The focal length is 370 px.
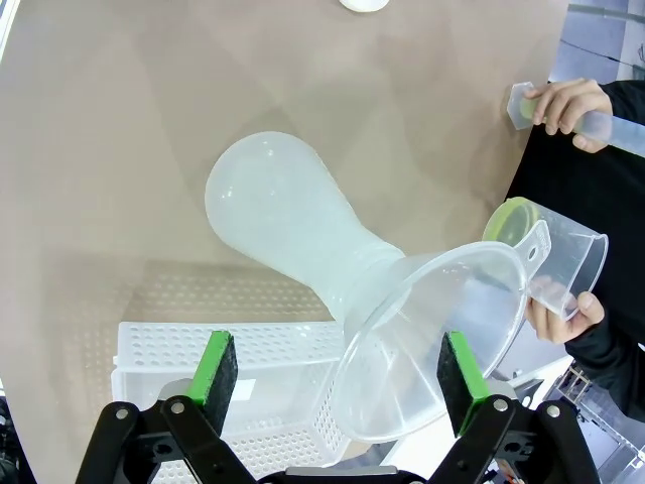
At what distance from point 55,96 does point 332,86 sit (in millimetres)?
222

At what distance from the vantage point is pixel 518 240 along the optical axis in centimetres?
32.8

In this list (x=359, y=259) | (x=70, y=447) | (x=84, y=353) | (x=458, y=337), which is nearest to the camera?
(x=458, y=337)

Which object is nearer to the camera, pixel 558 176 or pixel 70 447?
pixel 70 447

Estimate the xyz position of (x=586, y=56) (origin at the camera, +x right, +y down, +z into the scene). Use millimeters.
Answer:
(1823, -1322, 1814)

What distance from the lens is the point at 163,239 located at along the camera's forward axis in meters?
0.278

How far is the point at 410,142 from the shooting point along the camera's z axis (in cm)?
35.6

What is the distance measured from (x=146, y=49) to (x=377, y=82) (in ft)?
0.659

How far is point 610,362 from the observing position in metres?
0.382

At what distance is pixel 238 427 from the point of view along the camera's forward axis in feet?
1.376

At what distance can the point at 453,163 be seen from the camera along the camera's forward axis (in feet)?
1.310

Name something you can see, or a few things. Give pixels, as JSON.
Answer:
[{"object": "beaker", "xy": [565, 252]}]

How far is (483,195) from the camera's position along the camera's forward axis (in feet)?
1.483

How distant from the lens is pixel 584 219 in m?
0.403

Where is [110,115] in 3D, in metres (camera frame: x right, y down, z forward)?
(-0.154, -0.094, 0.217)

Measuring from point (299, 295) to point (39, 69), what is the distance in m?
0.317

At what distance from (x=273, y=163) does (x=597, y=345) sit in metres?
0.452

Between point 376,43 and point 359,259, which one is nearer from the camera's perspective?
point 359,259
